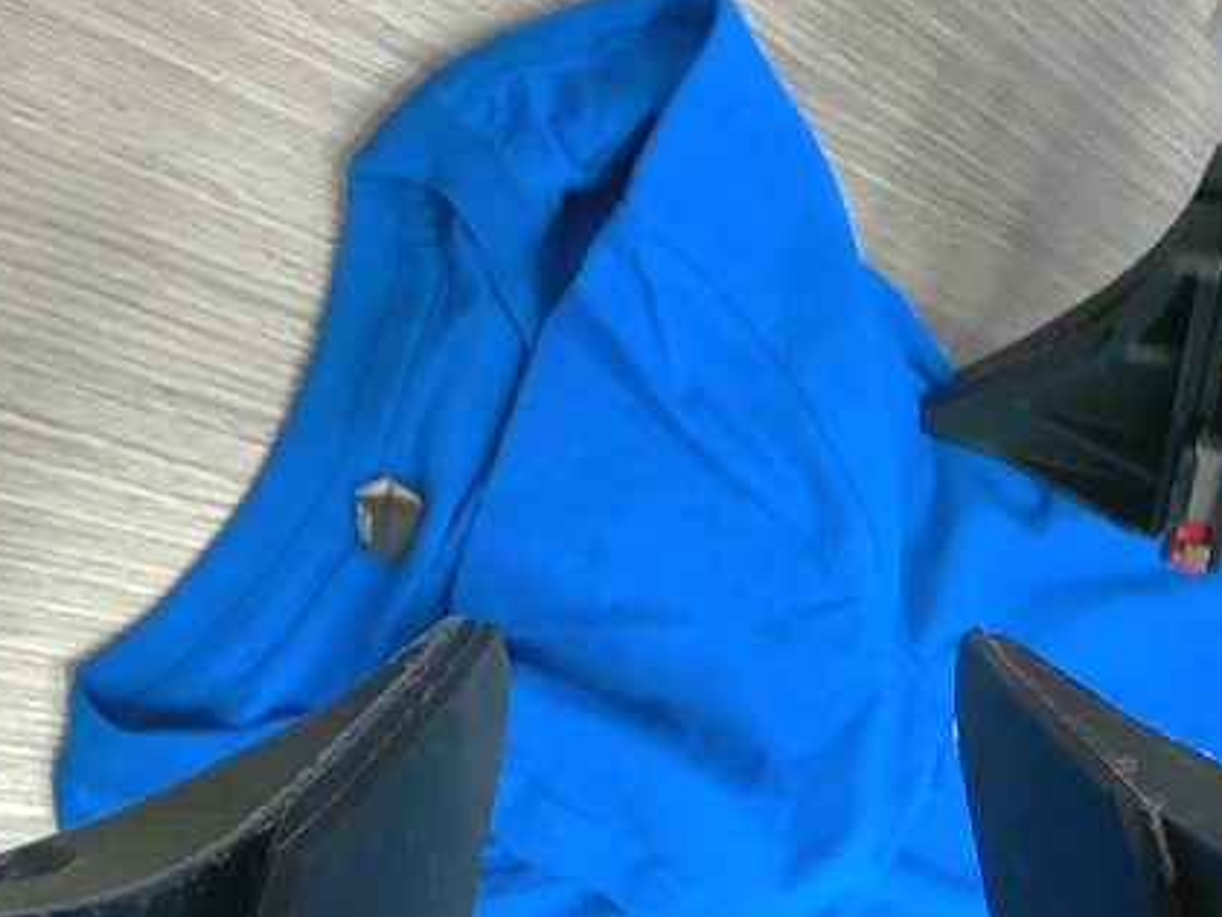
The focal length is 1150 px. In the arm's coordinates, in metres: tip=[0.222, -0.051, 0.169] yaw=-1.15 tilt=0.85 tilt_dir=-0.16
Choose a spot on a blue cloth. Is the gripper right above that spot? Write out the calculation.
Blue cloth: pixel (612, 330)
Where the gripper would land: (398, 482)
Error right in the picture ~ 0.044 m
Error up in the picture ~ 0.036 m
Picture right, in the arm's axes = (cos(yaw), sin(yaw)) = (cos(-1.15), sin(-1.15)) = (0.408, -0.913)
Picture up, in the arm's axes = (-sin(yaw), cos(yaw)) = (0.913, 0.408)
Move = error right * picture right + error up * picture up = 0.044 * (0.408, -0.913) + 0.036 * (0.913, 0.408) = (0.051, -0.025) m
New position = tip + move = (0.222, -0.051) + (0.051, -0.025) = (0.273, -0.076) m
Distance to move = sqrt(0.051**2 + (-0.025)**2) = 0.057 m
Lined up (within 0.02 m)? 0.057 >= 0.02, so no
